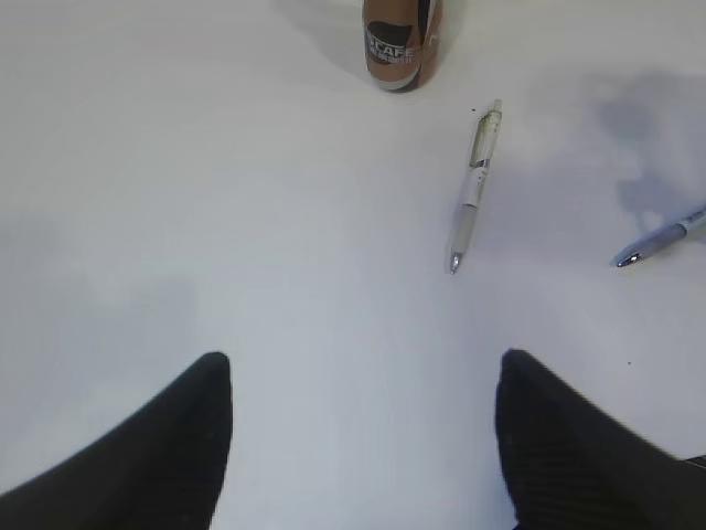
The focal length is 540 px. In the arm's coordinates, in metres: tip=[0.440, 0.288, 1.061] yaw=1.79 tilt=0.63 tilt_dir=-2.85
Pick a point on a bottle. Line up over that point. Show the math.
Bottle: pixel (399, 38)
Going straight down, the gripper lands at: (377, 392)
Error right in the image ≈ 0.016 m
Error up in the image ≈ 0.239 m
Image right, in the arm's axes = (cos(yaw), sin(yaw)) = (cos(1.79), sin(1.79)) = (-0.217, 0.976)
Image up, in the arm's axes = (-sin(yaw), cos(yaw)) = (-0.976, -0.217)
Move = error right × image right + error up × image up = 0.016 × (-0.217, 0.976) + 0.239 × (-0.976, -0.217) = (-0.237, -0.036) m
Goal = tip + move = (0.440, 0.288) + (-0.237, -0.036) = (0.203, 0.252) m
Length of the move = √((-0.237)² + (-0.036)²) = 0.240 m
Already lined up (within 0.02 m)? 0.240 ≥ 0.02, so no
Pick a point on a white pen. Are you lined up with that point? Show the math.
White pen: pixel (471, 188)
Going straight down, the gripper lands at: (377, 392)
Error right in the image ≈ 0.073 m
Error up in the image ≈ 0.153 m
Image right, in the arm's axes = (cos(yaw), sin(yaw)) = (cos(1.79), sin(1.79)) = (-0.217, 0.976)
Image up, in the arm's axes = (-sin(yaw), cos(yaw)) = (-0.976, -0.217)
Move = error right × image right + error up × image up = 0.073 × (-0.217, 0.976) + 0.153 × (-0.976, -0.217) = (-0.165, 0.038) m
Goal = tip + move = (0.440, 0.288) + (-0.165, 0.038) = (0.275, 0.326) m
Length of the move = √((-0.165)² + 0.038²) = 0.169 m
Lined up (within 0.02 m)? 0.169 ≥ 0.02, so no
